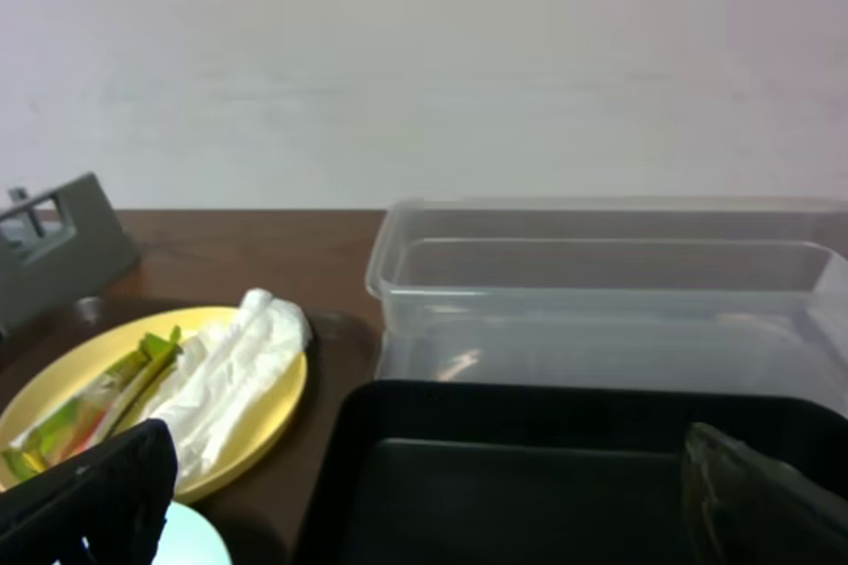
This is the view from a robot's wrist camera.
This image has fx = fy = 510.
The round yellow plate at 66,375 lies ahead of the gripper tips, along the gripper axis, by 8.5 in.
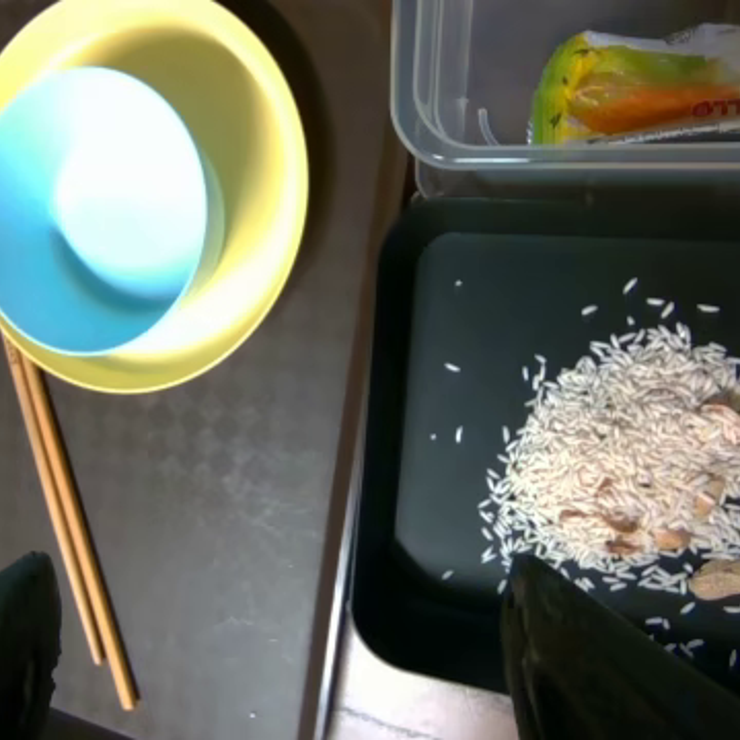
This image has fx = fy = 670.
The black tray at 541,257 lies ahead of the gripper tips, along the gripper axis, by 7.5 in.
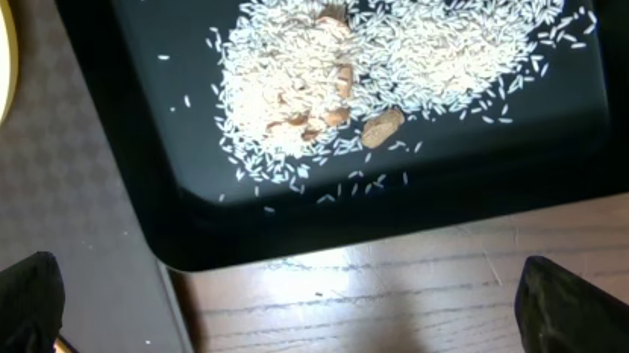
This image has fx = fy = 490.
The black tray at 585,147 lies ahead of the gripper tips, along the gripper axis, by 6.4 in.
